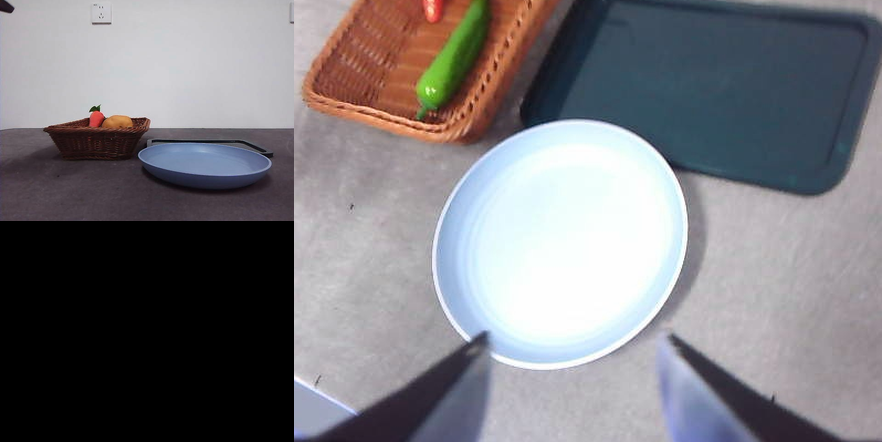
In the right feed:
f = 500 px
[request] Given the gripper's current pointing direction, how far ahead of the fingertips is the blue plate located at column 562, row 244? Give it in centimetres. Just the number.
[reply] 26.4
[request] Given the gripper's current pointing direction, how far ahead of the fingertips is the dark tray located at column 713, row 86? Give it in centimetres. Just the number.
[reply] 32.0
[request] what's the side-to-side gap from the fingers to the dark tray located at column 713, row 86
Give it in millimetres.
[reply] 111 to the right
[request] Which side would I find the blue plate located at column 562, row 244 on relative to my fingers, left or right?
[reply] left
